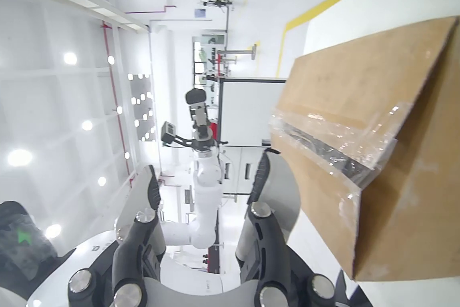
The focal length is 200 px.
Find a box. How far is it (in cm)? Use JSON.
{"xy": [366, 122], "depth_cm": 17.8}
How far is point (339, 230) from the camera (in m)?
0.22
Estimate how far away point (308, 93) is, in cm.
30.7
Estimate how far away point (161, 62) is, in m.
5.62
